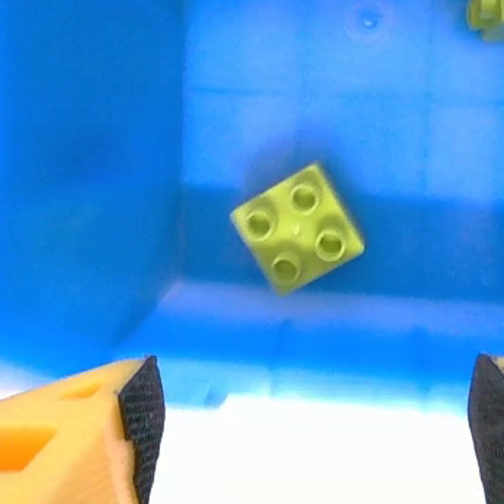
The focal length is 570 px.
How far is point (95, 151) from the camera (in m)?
0.139
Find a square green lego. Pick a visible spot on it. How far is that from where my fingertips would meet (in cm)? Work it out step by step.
Where the fingertips would meet: at (314, 388), depth ≈ 9.3 cm
Square green lego: at (299, 224), depth ≈ 18.0 cm
Forward = object depth - fingertip depth = 18.0 - 9.3 = 8.7 cm
Right of the fingertips ≈ -0.3 cm
Down from the fingertips ≈ -1.9 cm
Straight-line distance = √(forward² + right² + down²) = √(8.7² + (-0.3)² + (-1.9)²) = 8.9 cm
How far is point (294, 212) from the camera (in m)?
0.179
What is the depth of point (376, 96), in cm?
19.3
